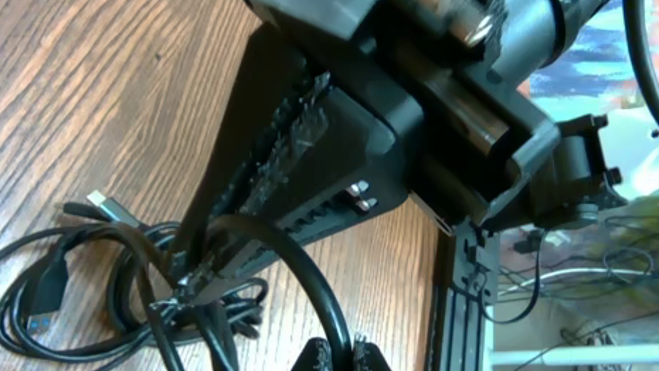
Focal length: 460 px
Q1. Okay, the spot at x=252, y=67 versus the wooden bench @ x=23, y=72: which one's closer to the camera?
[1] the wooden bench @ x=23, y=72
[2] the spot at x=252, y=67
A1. [2]

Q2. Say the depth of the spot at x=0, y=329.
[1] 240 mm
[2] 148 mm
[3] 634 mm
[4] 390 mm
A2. [1]

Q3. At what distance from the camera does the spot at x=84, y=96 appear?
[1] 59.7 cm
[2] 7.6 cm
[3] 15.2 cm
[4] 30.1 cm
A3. [4]

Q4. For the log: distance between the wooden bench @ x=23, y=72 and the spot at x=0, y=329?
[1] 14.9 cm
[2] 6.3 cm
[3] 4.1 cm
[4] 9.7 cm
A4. [1]

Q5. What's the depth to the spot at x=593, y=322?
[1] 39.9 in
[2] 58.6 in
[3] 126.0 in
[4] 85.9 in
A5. [4]

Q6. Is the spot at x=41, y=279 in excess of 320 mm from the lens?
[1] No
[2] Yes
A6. [1]

